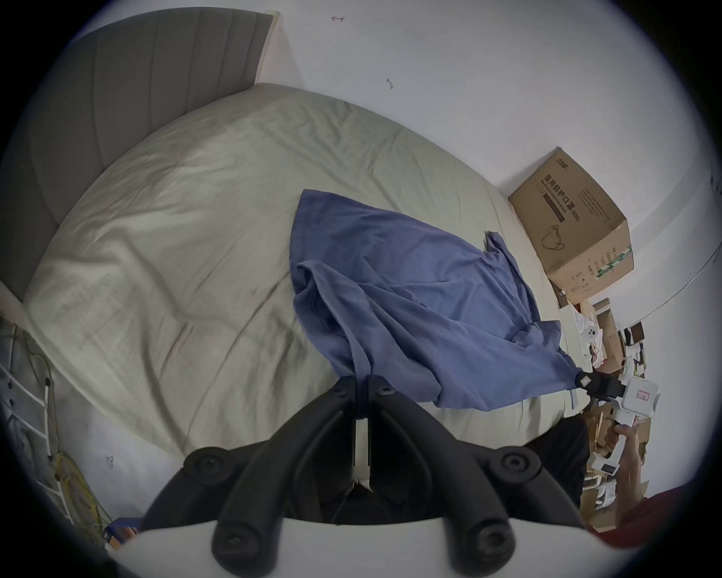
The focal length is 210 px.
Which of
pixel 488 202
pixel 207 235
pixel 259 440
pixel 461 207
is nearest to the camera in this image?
pixel 259 440

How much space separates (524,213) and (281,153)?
1.21 meters

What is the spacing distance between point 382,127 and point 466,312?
2.424 feet

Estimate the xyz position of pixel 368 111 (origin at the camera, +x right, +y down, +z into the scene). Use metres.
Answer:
(0.033, -0.777, 0.724)

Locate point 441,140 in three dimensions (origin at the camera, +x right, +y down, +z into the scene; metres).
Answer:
(0.397, -0.740, 0.843)

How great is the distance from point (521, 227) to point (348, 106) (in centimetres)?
97.3

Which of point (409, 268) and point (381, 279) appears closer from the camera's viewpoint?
point (381, 279)

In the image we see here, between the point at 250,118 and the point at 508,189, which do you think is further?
the point at 508,189

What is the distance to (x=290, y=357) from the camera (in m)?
0.20

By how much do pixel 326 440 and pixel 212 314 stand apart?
189mm

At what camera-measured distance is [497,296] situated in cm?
38.2

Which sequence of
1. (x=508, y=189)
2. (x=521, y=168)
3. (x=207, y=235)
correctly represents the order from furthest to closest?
(x=508, y=189)
(x=521, y=168)
(x=207, y=235)

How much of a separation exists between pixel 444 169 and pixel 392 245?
57.0 cm

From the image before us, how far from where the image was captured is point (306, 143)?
0.40 meters

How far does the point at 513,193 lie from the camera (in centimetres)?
100.7

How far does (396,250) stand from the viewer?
12.80 inches

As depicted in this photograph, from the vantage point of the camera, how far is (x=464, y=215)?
1.762 ft

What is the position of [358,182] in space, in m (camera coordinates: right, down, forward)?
(-0.004, -0.213, 0.393)

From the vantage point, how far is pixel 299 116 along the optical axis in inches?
18.66

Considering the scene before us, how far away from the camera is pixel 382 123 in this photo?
692mm

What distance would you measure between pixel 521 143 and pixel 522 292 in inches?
36.87

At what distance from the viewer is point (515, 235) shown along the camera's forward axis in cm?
70.9

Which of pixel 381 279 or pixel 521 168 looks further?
pixel 521 168
